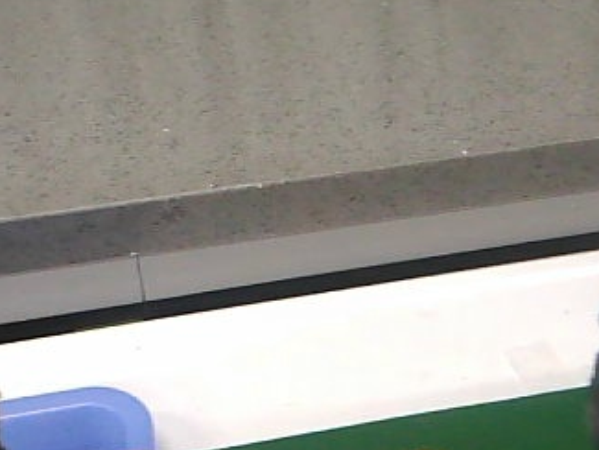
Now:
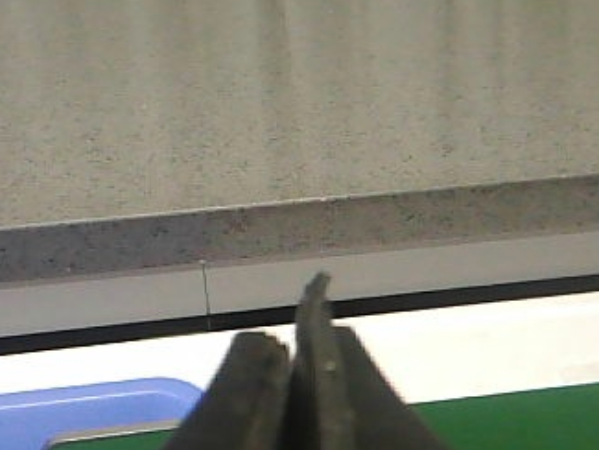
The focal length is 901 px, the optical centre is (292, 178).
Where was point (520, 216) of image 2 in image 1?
[465, 191]
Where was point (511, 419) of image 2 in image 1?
[460, 441]
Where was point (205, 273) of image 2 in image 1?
[138, 264]
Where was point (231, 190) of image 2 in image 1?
[161, 177]
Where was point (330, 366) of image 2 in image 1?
on the gripper
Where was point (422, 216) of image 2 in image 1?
[364, 196]
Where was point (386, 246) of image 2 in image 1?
[327, 227]
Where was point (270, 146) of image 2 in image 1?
[201, 118]
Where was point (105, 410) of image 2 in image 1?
[37, 428]
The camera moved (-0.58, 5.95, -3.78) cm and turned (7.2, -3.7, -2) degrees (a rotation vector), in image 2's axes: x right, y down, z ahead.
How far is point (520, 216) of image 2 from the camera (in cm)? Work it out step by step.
Same point in image 1: (465, 191)
Lens distortion: small
Corrected for the turn = (465, 191) rotated by (-7.2, 3.7, 2) degrees = (526, 313)
Disparity in y = 313 - 216 = 97 px
Pixels from centre = 313 - 178 = 135 px
Depth = (focal length × move down - pixels from centre × move ahead) / disparity = (901 × 5.95 - 135 × (-3.78)) / 97 = (5360.95 - (-510.3)) / 97 = 5871.25 / 97 = 60.5 cm
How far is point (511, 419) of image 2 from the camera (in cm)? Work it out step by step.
Same point in image 1: (460, 441)
Lens distortion: small
Corrected for the turn = (460, 441) rotated by (-7.2, 3.7, 2) degrees = (519, 581)
Disparity in y = 581 - 419 = 162 px
Pixels from centre = 581 - 178 = 403 px
Depth = (focal length × move down - pixels from centre × move ahead) / disparity = (901 × 5.95 - 403 × (-3.78)) / 162 = (5360.95 - (-1523.34)) / 162 = 6884.29 / 162 = 42.5 cm
